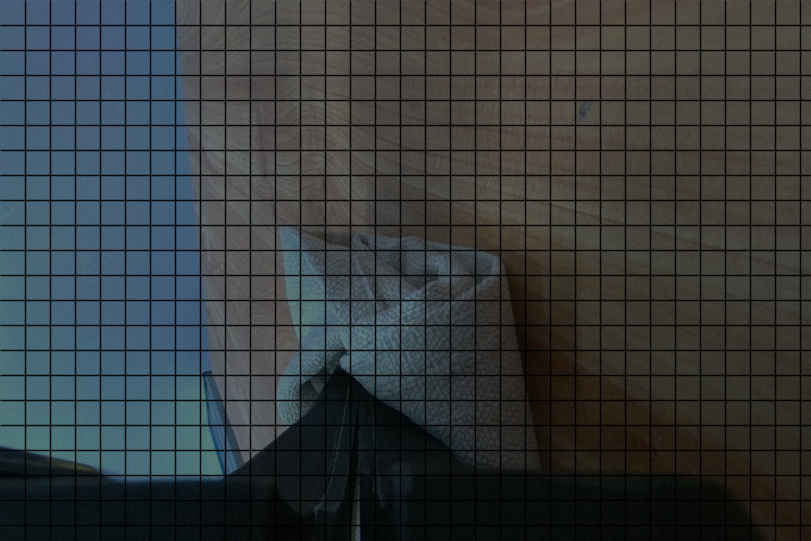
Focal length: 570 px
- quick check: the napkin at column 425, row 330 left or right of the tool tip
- Right
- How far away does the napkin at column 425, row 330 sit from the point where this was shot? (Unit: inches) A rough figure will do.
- Approx. 4 inches
